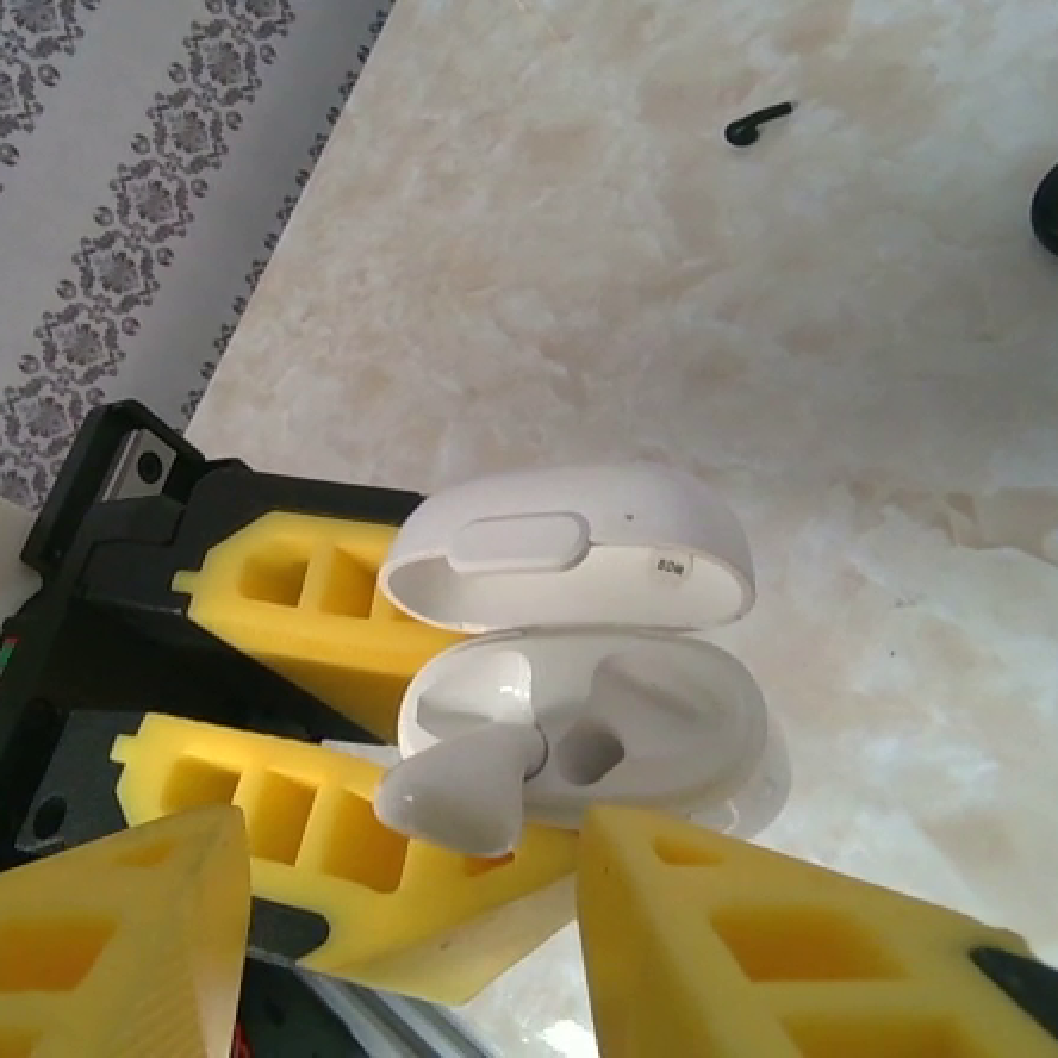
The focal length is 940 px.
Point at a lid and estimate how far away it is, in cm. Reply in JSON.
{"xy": [632, 544], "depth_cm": 9.8}
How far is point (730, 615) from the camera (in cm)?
10.7
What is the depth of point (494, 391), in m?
0.518
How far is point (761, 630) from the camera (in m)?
0.384
